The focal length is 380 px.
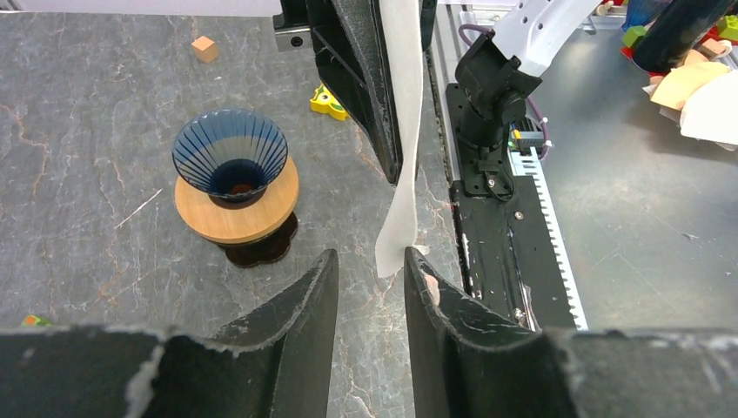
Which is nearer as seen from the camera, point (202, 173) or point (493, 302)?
point (202, 173)

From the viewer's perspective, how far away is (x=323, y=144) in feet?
1.71

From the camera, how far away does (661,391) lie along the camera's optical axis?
31 millimetres

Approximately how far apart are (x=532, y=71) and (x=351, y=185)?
0.817 feet

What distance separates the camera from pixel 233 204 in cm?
36.2

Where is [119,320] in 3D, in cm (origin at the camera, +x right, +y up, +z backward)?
(-27.1, -11.7, -39.6)

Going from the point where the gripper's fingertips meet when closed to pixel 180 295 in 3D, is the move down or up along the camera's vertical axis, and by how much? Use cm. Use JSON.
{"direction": "down", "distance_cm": 7.6}

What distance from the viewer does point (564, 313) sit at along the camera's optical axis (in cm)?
42.7

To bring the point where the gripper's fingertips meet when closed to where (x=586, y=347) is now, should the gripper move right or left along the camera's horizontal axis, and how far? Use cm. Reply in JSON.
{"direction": "right", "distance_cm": 2.0}

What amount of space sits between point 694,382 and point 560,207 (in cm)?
51.4

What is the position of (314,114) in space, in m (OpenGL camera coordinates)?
(-0.088, 0.139, -0.547)

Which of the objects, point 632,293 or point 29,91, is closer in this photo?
point 632,293

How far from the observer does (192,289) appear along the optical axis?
1.366ft

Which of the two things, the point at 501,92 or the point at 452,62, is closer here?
the point at 501,92

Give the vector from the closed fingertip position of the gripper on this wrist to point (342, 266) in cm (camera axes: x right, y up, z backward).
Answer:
(-3.6, -4.8, -29.2)

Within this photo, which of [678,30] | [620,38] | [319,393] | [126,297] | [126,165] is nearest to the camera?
[319,393]

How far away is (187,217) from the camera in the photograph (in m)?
0.35

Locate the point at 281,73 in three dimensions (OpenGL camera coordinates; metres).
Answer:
(-0.145, 0.211, -0.582)

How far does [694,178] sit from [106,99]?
850mm

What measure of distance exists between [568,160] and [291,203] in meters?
0.40

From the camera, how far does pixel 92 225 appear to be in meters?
0.44

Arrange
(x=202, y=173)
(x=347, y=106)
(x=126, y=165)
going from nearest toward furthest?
1. (x=347, y=106)
2. (x=202, y=173)
3. (x=126, y=165)

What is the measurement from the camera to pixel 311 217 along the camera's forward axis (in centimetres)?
46.8

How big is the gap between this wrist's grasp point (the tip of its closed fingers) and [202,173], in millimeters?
256

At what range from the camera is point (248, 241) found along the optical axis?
0.36 metres

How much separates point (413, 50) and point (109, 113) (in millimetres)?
556

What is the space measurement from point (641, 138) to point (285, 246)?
1.781 ft
